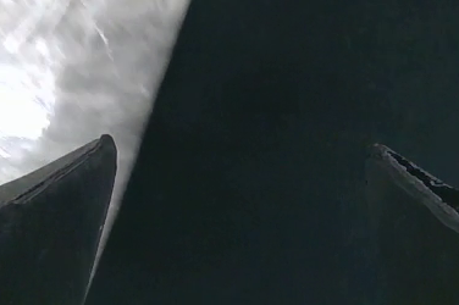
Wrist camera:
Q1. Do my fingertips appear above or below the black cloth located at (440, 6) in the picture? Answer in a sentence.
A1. The fingertips appear below the black cloth located at (440, 6) in the picture.

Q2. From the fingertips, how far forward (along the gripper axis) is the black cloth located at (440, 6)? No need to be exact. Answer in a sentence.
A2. The axial distance from the jaws to the black cloth located at (440, 6) is 0.12 m.

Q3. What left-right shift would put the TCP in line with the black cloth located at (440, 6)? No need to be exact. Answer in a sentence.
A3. Measured sideways from the fingers, the position of the black cloth located at (440, 6) is 0.10 m right.

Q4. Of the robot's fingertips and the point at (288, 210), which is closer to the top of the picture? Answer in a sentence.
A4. The robot's fingertips are nearer the top of the picture than the point at (288, 210).

